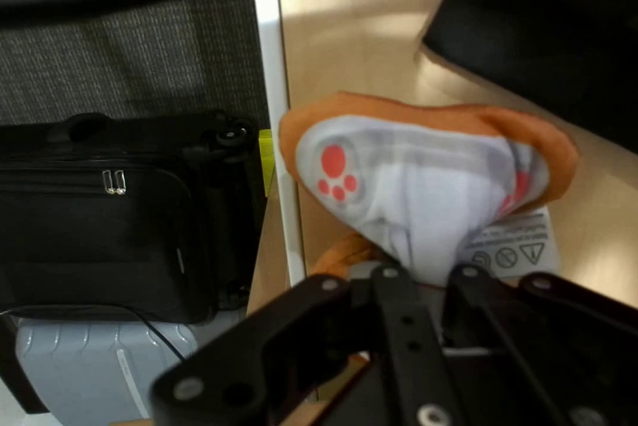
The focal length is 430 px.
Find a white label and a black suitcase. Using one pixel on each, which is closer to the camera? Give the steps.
White label: pixel (514, 249), depth ≈ 15.1 cm
Black suitcase: pixel (107, 207), depth ≈ 71.1 cm
Compare the depths: 15.1 < 71.1
Closer: white label
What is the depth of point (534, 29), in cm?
15.6
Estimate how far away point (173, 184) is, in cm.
69.8
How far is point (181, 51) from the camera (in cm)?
81.2
